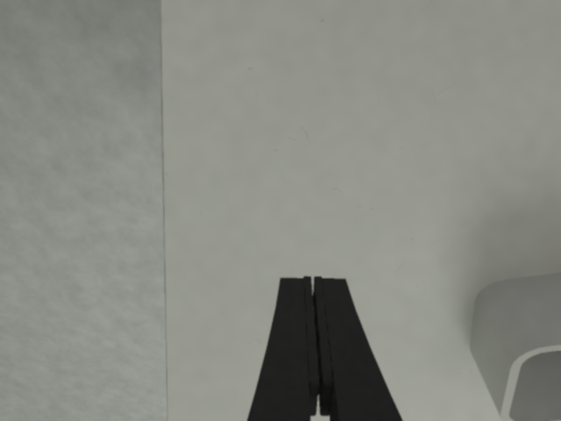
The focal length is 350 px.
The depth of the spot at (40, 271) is 117.2 cm.
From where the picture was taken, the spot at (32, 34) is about 76.6 cm away.
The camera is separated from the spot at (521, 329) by 26.4 cm.
